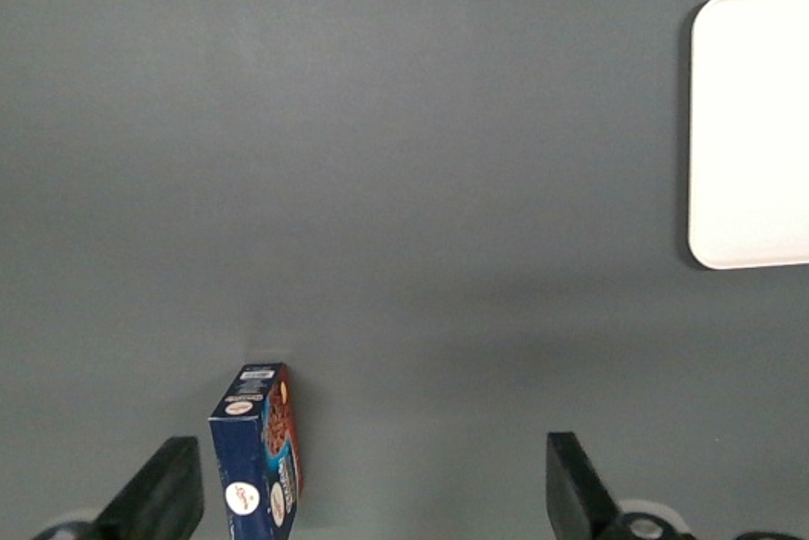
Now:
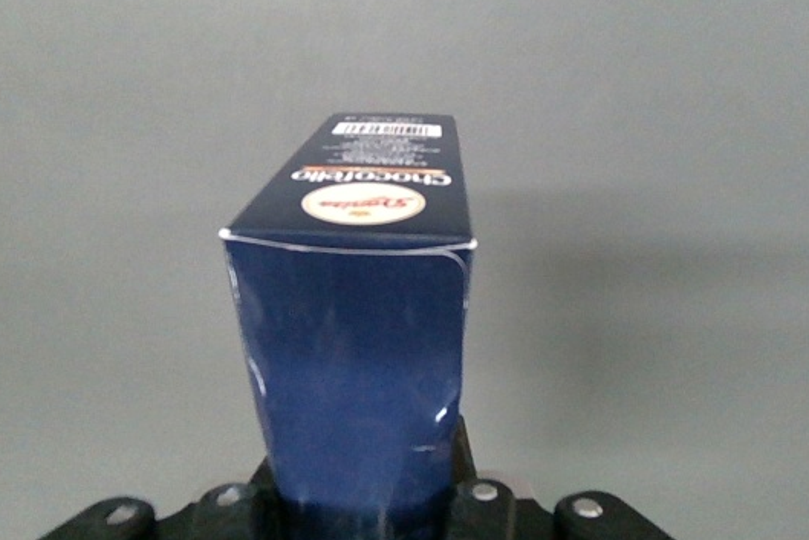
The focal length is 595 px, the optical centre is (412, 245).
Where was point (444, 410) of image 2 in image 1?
moved
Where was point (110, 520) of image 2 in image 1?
on the gripper
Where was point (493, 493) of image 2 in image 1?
on the gripper
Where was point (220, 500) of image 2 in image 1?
on the gripper
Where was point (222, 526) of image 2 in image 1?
on the gripper
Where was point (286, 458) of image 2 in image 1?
on the gripper
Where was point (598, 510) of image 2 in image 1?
on the gripper
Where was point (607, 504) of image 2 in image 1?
on the gripper
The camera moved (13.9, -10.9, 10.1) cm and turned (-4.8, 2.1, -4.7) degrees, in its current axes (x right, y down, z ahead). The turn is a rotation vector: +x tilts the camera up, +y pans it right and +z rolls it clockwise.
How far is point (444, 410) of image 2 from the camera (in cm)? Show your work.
In image 1: it moved, so can't triangulate
Estimated depth ~ 10.6 cm
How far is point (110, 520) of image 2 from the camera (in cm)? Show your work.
In image 1: it moves with the camera, so can't triangulate
Estimated depth ~ 10.6 cm
